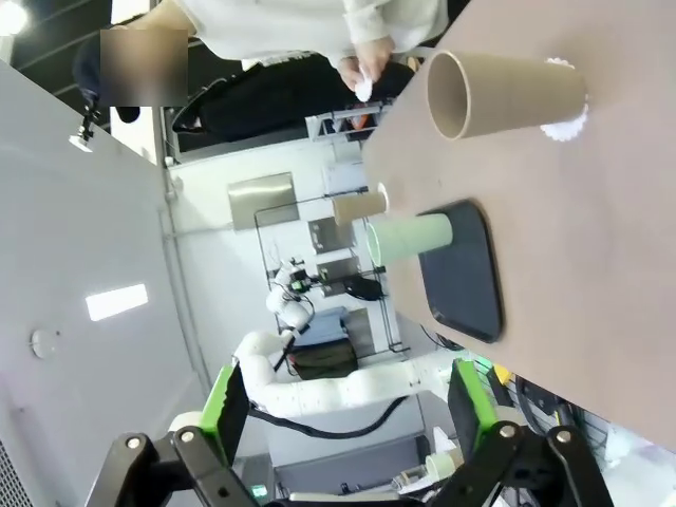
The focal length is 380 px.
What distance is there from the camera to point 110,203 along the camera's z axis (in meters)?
2.872

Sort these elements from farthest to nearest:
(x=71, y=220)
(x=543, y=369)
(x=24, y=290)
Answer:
1. (x=71, y=220)
2. (x=24, y=290)
3. (x=543, y=369)

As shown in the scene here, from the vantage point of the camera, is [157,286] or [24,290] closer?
[24,290]

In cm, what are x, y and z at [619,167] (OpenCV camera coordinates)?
(27.5, -9.3, 29.9)

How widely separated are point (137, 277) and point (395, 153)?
308.8cm

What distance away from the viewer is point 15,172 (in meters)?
1.606

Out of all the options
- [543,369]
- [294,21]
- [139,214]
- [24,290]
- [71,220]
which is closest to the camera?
[543,369]

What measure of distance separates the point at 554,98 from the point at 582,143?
0.254ft

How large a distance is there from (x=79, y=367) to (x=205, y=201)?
270.9cm

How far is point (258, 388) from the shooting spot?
3.713 feet

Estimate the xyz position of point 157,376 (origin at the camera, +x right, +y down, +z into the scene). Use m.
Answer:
(-1.716, 1.075, 3.187)

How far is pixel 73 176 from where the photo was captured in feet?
7.482

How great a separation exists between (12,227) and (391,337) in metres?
3.978

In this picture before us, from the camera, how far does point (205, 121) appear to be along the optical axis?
7.696 ft

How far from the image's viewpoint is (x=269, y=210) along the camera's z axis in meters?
4.325

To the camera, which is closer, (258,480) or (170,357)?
(170,357)

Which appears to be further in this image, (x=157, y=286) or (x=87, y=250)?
(x=157, y=286)

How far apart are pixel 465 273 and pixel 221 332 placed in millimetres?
4147

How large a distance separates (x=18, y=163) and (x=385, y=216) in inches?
85.07

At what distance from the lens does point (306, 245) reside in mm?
4381

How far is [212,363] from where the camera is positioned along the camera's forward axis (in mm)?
4426

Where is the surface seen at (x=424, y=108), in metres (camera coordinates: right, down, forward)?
(0.169, -0.313, 0.723)

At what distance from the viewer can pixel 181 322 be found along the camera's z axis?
415.1 cm
